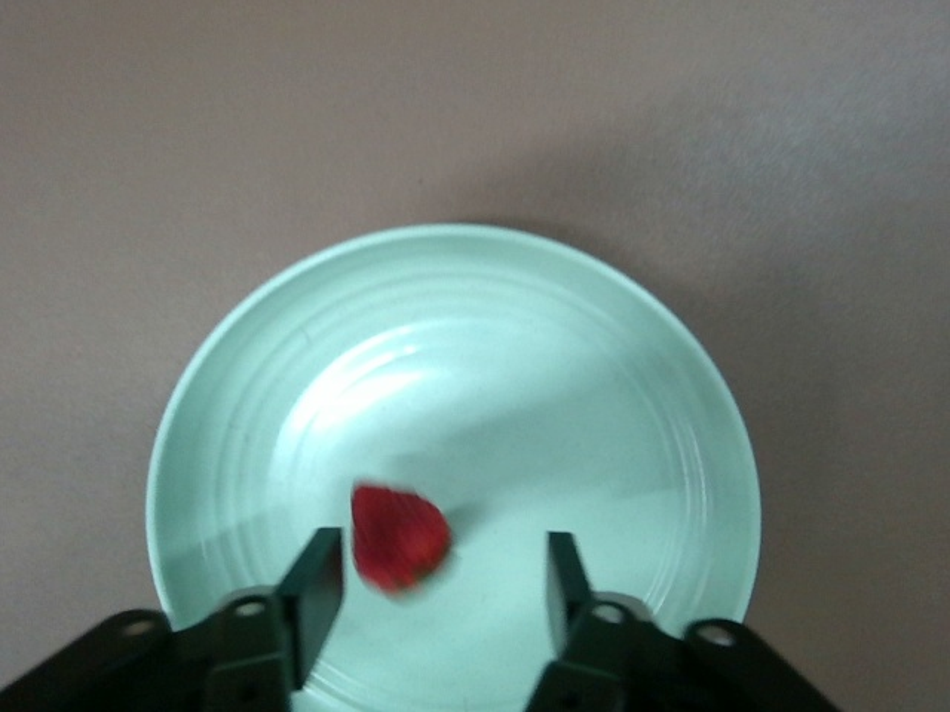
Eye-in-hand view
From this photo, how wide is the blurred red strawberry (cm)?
3.1 centimeters
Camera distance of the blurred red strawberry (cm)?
17.3 centimeters
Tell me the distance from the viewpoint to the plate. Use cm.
19.7 centimeters
